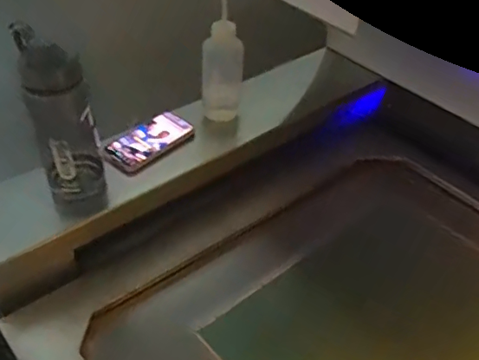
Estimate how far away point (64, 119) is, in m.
0.72
